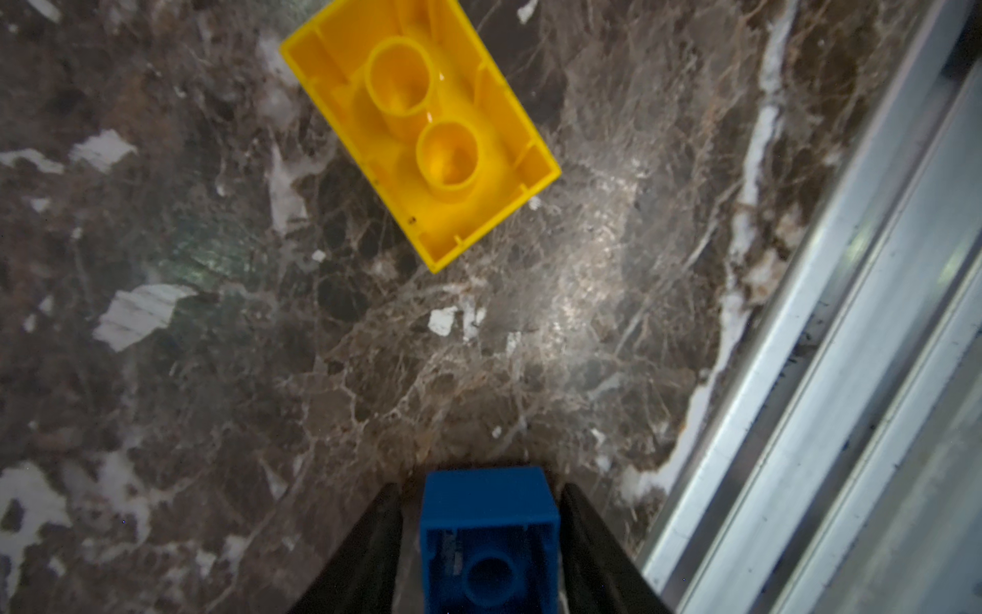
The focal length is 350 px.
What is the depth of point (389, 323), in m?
0.094
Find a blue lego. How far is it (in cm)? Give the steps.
Position in the image: (489, 521)
Edges: (420, 540), (558, 540)
Apparent size = 558 − 420 = 138 px
True size ≈ 3.1 cm
Distance from the camera = focal length × true size ÷ apparent size = 350 × 3.1 ÷ 138 = 7.9 cm
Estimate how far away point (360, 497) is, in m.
0.100
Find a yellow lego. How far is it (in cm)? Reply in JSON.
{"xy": [394, 67], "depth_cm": 7.0}
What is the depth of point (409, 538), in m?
0.102
